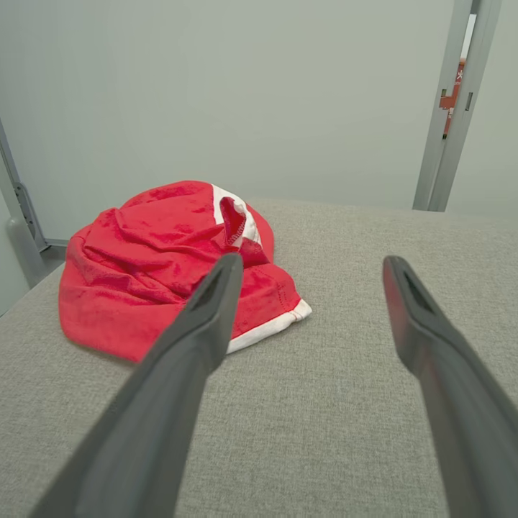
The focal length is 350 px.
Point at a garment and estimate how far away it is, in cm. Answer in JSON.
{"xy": [146, 252], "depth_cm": 31.5}
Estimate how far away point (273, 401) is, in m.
0.225
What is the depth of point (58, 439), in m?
0.201
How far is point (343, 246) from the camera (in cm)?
38.5
